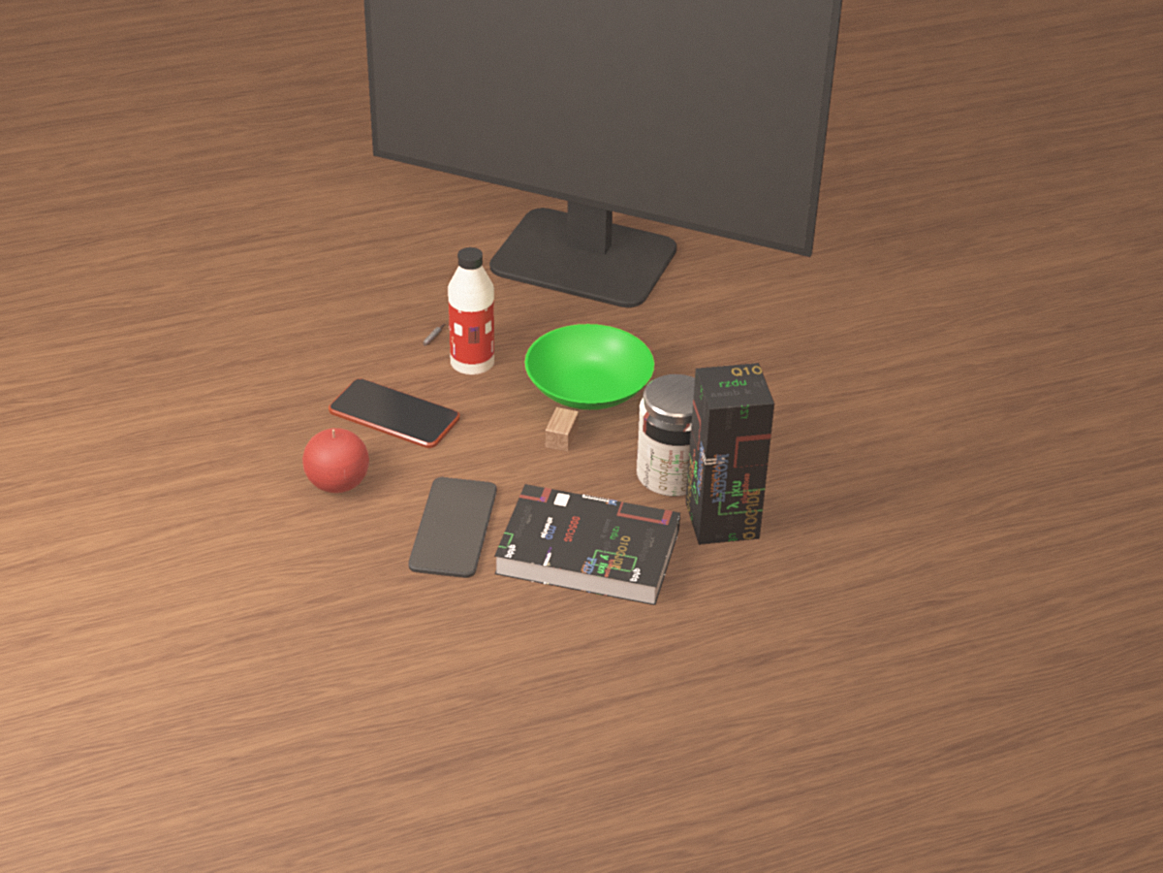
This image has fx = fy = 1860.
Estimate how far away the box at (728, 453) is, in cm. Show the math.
Actual span ≈ 9.0 cm
Opposite edges: (689, 451), (767, 456)
Apparent span = √((767 - 689)² + (456 - 451)²) = 78 px
Depth = focal length · actual span / apparent span = 1860 · 9.0 / 78 = 214.6 cm
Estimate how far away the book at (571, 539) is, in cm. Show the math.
Actual span ≈ 18.5 cm
Opposite edges: (506, 527), (670, 559)
Apparent span = √((670 - 506)² + (559 - 527)²) = 167 px
Depth = focal length · actual span / apparent span = 1860 · 18.5 / 167 = 206.0 cm
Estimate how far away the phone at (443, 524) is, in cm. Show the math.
Actual span ≈ 7.6 cm
Opposite edges: (421, 519), (485, 535)
Apparent span = √((485 - 421)² + (535 - 519)²) = 66 px
Depth = focal length · actual span / apparent span = 1860 · 7.6 / 66 = 214.2 cm
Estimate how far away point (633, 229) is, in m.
2.54
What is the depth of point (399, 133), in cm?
248.1
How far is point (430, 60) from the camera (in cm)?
239.2
